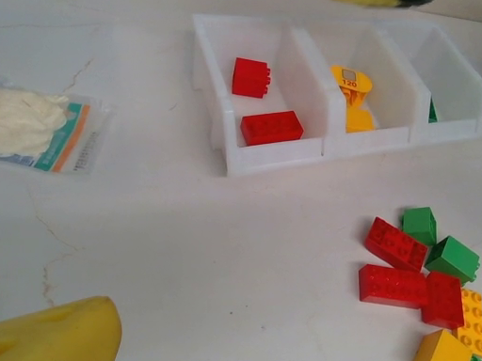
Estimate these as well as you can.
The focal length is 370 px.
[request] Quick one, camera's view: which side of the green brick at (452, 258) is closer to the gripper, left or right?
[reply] left
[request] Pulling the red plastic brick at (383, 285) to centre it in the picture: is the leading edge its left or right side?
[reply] left
